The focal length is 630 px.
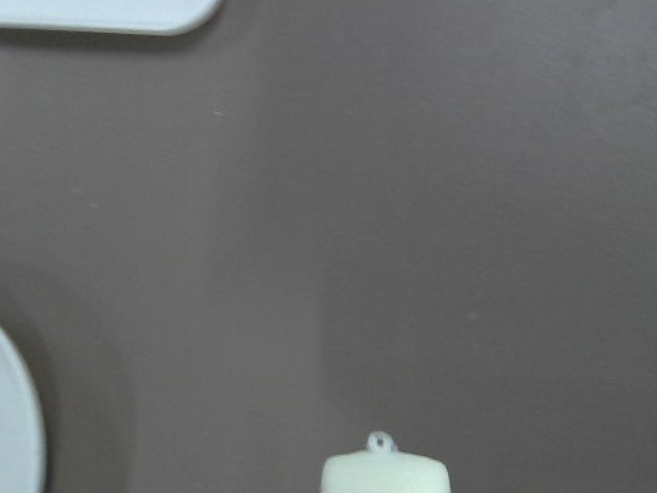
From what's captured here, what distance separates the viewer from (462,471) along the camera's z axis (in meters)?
0.296

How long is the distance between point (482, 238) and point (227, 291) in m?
0.135

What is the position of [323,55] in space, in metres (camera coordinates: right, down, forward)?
(-0.003, -0.105, 0.346)

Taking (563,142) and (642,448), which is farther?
(563,142)

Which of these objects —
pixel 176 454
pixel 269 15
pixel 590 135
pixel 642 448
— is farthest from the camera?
pixel 269 15

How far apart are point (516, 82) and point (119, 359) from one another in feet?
0.836

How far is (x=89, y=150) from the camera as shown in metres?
0.368

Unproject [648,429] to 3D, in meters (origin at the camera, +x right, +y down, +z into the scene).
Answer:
(0.143, 0.082, 0.281)

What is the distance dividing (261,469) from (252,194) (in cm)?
14.2

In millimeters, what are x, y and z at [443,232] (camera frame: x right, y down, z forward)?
(58, -7, 316)

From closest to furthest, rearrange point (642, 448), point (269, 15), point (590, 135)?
point (642, 448) < point (590, 135) < point (269, 15)

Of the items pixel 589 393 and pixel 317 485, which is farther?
pixel 317 485

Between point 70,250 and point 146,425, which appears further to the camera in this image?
point 70,250

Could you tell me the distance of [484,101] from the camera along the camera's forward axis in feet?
1.056

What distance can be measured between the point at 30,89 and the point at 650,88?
0.347 metres

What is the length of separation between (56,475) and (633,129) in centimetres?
34.5

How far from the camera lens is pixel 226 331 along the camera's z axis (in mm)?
333

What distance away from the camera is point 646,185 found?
29.8 cm

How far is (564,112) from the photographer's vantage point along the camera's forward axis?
31.2 cm

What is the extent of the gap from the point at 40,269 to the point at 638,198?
32.0 cm

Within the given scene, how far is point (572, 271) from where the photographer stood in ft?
0.982

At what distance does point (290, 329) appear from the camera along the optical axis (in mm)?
325

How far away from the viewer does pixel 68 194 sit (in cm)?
36.7
